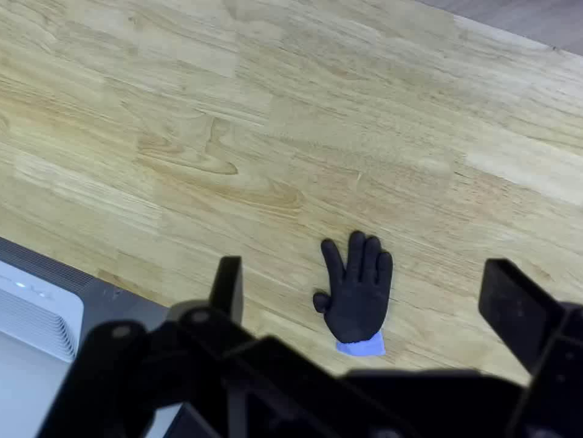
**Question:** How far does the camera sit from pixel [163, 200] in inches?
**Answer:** It's roughly 25.5 inches from the lens.

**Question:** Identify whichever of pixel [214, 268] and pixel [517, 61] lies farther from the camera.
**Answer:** Pixel [214, 268] lies farther out.

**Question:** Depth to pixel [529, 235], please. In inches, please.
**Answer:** About 21.0 inches from the camera.

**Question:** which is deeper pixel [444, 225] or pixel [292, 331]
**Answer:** Pixel [292, 331] is the more distant one.

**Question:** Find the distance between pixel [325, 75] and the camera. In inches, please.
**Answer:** 20.5 inches or so.

